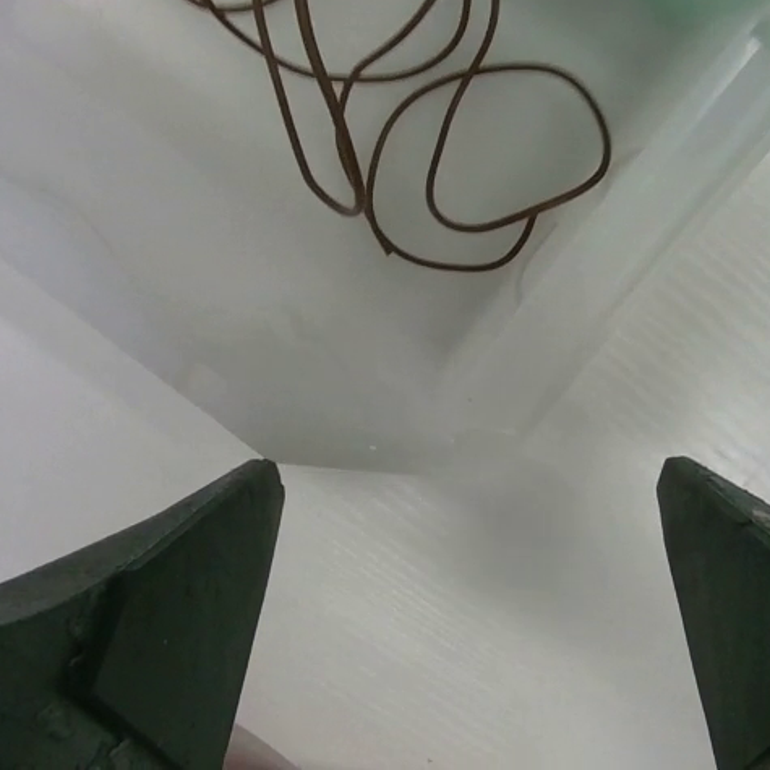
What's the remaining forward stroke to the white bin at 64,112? Measured along the approach axis, the fingertips are short of the white bin at 64,112 by 9.2cm.
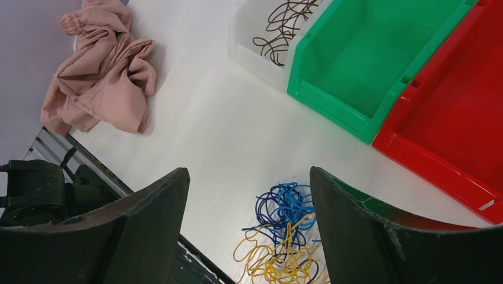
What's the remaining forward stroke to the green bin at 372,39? Measured along the approach axis, the fingertips are short of the green bin at 372,39 by 23.4cm.
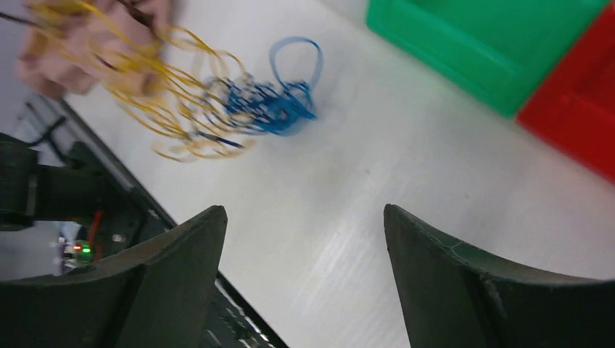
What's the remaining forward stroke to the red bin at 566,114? Measured along the approach axis, the fingertips are short of the red bin at 566,114 by 4.2cm.
